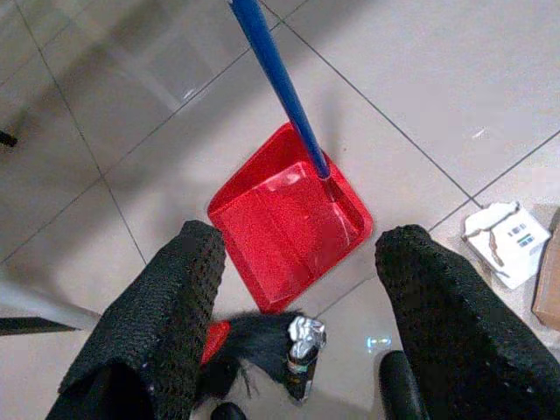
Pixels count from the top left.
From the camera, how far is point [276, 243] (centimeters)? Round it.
65
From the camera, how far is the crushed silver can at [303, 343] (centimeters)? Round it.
57
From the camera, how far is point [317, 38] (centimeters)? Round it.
75
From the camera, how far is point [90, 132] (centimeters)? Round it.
89
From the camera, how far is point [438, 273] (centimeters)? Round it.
7
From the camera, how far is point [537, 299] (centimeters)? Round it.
51
